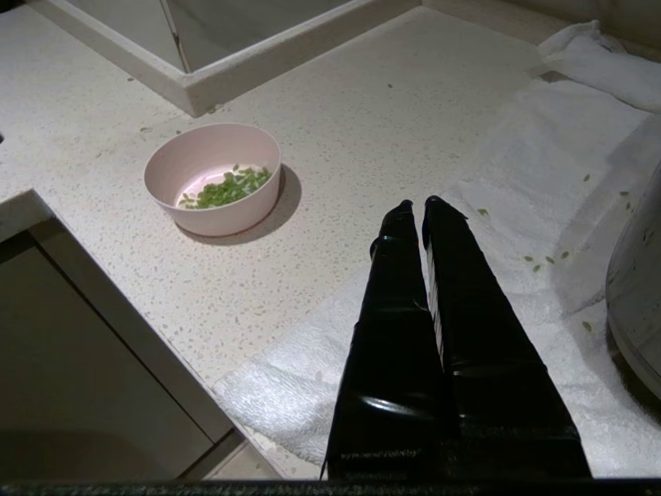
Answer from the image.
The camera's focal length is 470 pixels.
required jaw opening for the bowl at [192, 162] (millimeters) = 119
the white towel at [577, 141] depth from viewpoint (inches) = 19
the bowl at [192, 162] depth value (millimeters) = 454
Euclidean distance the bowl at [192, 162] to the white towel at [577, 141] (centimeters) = 39
